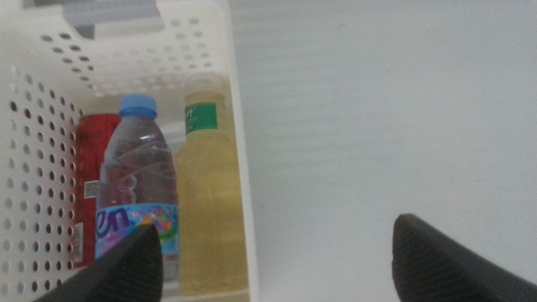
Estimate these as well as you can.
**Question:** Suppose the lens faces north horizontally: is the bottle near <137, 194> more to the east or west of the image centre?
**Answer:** West.

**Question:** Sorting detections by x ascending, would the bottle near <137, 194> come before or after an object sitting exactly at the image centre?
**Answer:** Before.

